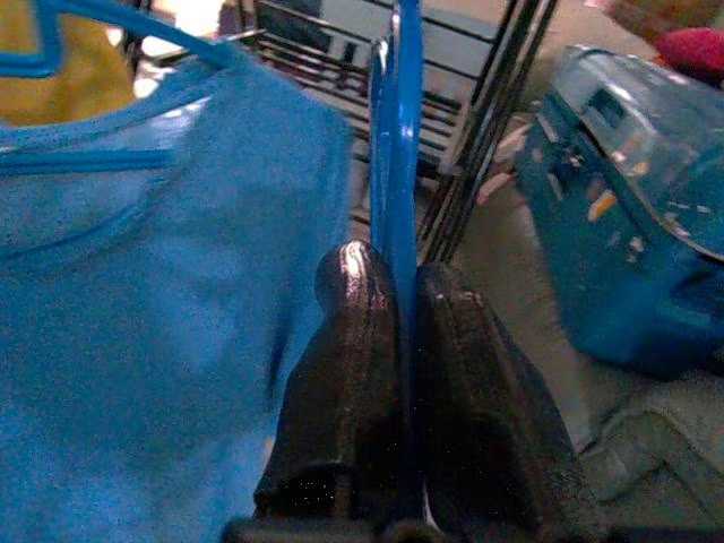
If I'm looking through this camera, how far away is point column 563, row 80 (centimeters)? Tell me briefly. Relative to the camera, point column 563, row 80 sits at a depth of 76.2 cm.
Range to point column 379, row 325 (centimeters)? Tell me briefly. The estimated depth of point column 379, row 325 from the camera is 7.1 cm.
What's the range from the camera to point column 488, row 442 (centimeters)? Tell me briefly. The distance from the camera to point column 488, row 442 is 5.8 cm.
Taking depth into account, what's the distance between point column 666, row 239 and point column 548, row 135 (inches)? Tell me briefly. Point column 548, row 135 lies at a distance from point column 666, row 239 of about 14.6 in.
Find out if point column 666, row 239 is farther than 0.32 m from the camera yep
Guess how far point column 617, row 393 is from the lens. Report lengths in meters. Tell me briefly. The camera is separated from point column 617, row 393 by 0.484 m.
